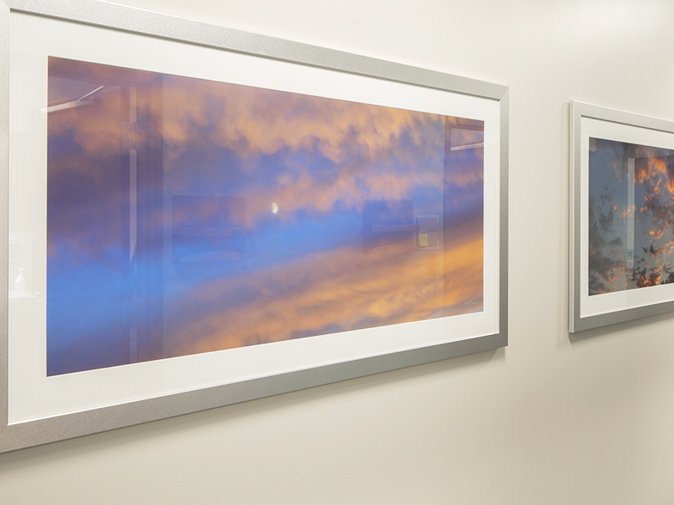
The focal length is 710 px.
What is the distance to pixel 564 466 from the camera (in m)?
2.20

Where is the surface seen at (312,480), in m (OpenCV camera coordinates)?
(-0.05, 0.48, 1.54)

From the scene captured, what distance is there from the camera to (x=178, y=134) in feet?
4.26

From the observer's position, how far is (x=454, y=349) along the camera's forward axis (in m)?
1.79

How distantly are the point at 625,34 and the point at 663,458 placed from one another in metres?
1.61

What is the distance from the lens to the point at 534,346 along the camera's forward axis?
6.78ft

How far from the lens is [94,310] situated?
1.23 m

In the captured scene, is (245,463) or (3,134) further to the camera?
(245,463)

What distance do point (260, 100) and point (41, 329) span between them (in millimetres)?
566

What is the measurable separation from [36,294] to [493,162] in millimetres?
1158

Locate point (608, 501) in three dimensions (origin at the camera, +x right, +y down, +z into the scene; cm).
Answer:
(93, 85, 239)

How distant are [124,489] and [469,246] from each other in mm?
976

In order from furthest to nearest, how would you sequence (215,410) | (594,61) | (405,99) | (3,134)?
(594,61) > (405,99) > (215,410) > (3,134)

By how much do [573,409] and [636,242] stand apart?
64cm

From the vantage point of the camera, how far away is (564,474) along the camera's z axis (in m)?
2.20

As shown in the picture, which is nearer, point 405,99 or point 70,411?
point 70,411

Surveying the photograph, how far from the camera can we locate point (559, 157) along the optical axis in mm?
2116

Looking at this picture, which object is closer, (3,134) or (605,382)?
(3,134)

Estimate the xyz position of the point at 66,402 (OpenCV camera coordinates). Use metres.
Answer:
(-0.43, 0.24, 1.21)

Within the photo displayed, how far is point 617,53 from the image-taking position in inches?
92.0

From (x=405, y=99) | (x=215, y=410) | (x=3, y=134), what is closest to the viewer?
(x=3, y=134)

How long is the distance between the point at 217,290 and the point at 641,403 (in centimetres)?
184

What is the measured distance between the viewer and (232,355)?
1396mm
